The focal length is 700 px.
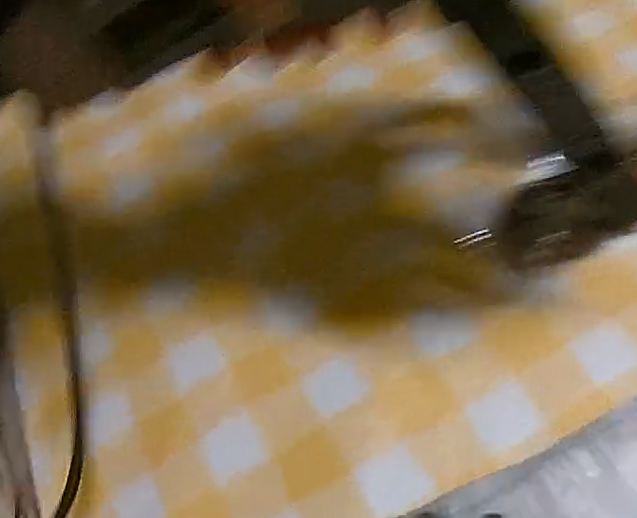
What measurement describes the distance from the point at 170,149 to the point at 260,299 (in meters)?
0.123

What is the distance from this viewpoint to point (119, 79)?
194 millimetres

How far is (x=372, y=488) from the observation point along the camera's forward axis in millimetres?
199

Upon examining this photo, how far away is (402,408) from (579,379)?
57 mm

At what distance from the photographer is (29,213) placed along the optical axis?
1.173 feet

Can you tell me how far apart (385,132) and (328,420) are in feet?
0.463

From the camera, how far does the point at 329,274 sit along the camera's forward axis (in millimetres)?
262

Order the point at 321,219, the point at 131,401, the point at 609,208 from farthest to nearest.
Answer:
1. the point at 321,219
2. the point at 131,401
3. the point at 609,208

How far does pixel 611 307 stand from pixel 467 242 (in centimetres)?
5.9

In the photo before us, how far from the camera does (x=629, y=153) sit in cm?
17.3

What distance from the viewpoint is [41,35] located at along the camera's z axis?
18.2cm

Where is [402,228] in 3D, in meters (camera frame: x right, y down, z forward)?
(0.032, -0.012, 0.267)

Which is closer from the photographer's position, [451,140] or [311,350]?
[311,350]

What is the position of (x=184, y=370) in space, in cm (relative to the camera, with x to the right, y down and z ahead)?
(-5.0, 4.0, 25.3)

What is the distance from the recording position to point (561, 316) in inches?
8.78

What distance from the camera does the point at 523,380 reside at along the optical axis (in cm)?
21.0

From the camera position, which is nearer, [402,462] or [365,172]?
[402,462]
